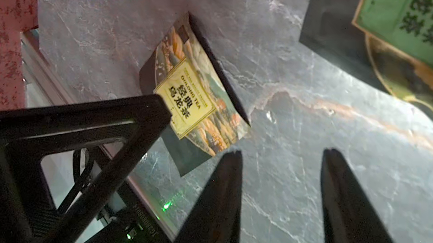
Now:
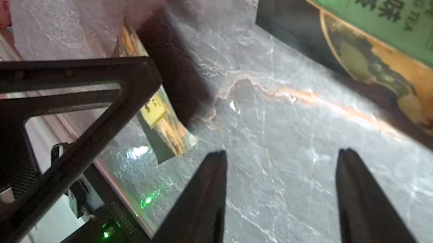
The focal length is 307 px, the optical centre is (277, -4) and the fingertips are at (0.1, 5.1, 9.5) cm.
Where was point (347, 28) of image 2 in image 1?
[392, 51]
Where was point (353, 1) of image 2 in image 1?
[398, 27]
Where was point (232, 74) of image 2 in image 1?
[270, 87]
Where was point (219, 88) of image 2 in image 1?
[256, 99]
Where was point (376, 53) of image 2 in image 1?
[418, 74]
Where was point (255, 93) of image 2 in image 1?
[292, 104]
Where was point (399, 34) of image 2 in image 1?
out of view
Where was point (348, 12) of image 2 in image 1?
[393, 36]
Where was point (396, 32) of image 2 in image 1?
out of view
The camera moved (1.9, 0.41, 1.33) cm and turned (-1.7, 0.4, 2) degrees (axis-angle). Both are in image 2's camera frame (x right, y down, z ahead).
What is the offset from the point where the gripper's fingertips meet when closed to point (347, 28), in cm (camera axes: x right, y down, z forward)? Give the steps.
Same point in image 1: (392, 51)
Lens distortion: small
Corrected for the turn = (392, 51) rotated by (1.7, -0.4, -2) degrees = (391, 38)
Shift in x = 391 - 347 = 44 px
Pixels from centre = 391 - 277 = 114 px
Depth = (focal length * move right - pixels from centre * move ahead) / shift = (307 * 1.9 - 114 * 1.33) / 44 = (583.3 - 151.62) / 44 = 431.68 / 44 = 9.8 cm
Right of the camera = (x - centre x) * depth / focal length = (347 - 277) * 9.8 / 307 = 2.2 cm
Down from the camera = (y - centre y) * depth / focal length = (28 - (-4)) * 9.8 / 307 = 1.0 cm
From the fingertips = (right, down, depth) - fingertips = (2.2, 1.0, 9.8) - (0.1, 5.1, 9.5) = (2.1, -4.1, 0.3) cm
Between the fingers? no
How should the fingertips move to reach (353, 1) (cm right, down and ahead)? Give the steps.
Same point in image 1: (398, 27)
Lens distortion: small
Corrected for the turn = (398, 27) rotated by (1.7, -0.4, -2) degrees = (396, 14)
Shift in x = 396 - 353 = 43 px
Pixels from centre = 396 - 277 = 119 px
Depth = (focal length * move right - pixels from centre * move ahead) / shift = (307 * 1.9 - 119 * 1.33) / 43 = (583.3 - 158.27) / 43 = 425.03 / 43 = 9.9 cm
Right of the camera = (x - centre x) * depth / focal length = (353 - 277) * 9.9 / 307 = 2.5 cm
Down from the camera = (y - centre y) * depth / focal length = (1 - (-4)) * 9.9 / 307 = 0.2 cm
From the fingertips = (right, down, depth) - fingertips = (2.5, 0.2, 9.9) - (0.1, 5.1, 9.5) = (2.4, -4.9, 0.4) cm
Between the fingers? no
